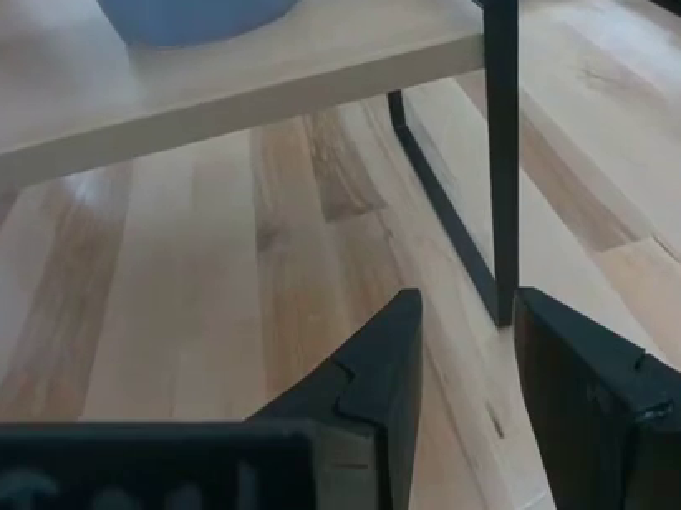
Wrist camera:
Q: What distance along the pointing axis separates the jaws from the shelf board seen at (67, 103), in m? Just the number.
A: 0.071
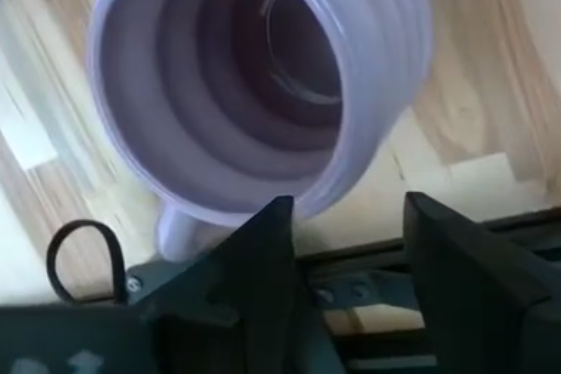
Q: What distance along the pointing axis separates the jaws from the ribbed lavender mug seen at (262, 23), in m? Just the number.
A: 0.112
